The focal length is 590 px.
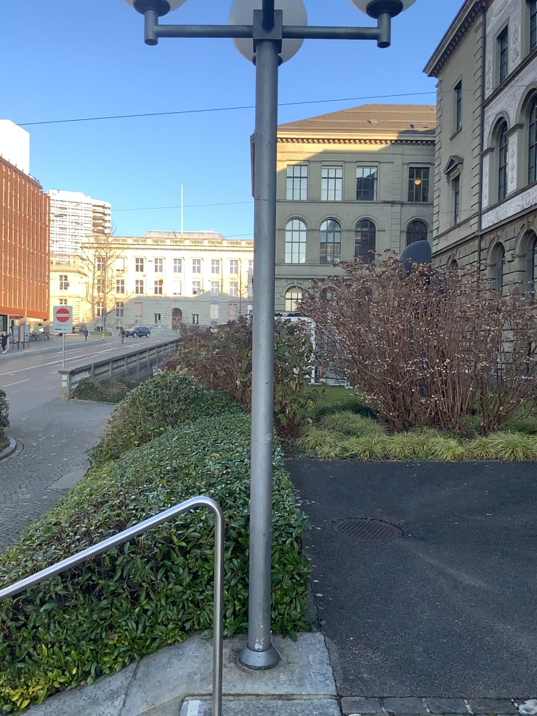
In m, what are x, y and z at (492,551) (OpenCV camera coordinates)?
(1.77, 1.58, 4.68)

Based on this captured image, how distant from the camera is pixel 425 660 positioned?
306 centimetres

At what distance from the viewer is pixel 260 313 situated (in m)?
2.99

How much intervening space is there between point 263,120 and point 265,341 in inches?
42.8

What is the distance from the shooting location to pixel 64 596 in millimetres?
3510

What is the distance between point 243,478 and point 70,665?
162 cm

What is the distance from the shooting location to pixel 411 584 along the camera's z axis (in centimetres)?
404

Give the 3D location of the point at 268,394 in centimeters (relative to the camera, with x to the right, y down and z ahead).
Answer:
(1, 22, 301)

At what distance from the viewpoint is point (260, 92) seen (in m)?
2.96

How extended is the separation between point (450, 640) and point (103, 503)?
7.94 ft

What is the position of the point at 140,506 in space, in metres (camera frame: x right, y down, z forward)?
(-0.87, 1.06, 4.04)

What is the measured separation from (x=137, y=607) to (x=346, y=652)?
1198 millimetres

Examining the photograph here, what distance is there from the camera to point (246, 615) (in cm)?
310

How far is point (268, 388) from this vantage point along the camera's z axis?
9.88ft

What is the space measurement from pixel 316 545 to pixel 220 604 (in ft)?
5.47

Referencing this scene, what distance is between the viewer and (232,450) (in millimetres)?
4992

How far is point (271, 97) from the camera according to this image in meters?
2.94

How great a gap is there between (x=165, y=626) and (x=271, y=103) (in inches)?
112
